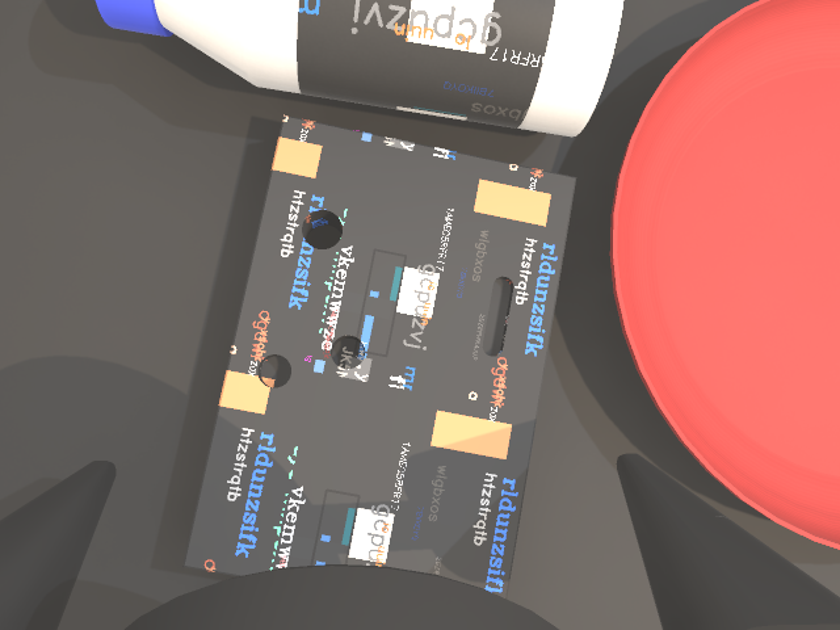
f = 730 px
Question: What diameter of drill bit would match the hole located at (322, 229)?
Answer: 0.4 inches

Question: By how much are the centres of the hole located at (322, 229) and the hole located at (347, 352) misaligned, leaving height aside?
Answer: 1.2 inches

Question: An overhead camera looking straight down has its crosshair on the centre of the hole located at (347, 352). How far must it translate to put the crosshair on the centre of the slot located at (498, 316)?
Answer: 1.5 inches

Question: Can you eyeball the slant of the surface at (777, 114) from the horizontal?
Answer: 0°

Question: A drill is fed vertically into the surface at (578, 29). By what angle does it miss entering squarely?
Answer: 24°

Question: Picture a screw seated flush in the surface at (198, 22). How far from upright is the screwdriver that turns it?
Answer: 65°

